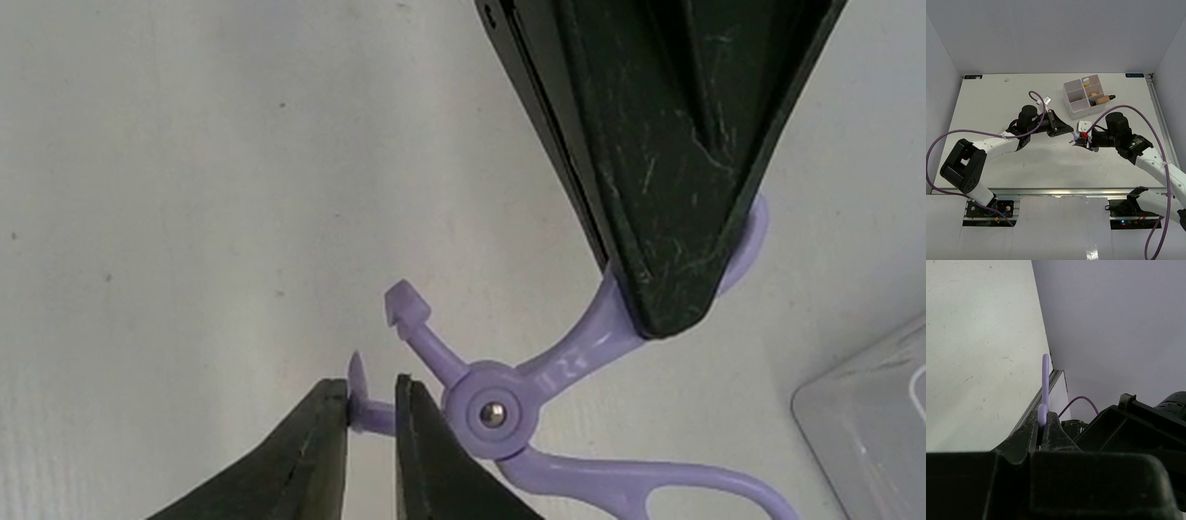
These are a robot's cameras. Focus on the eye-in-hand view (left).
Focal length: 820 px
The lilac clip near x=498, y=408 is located 3.0 centimetres from the end effector's fingertips.
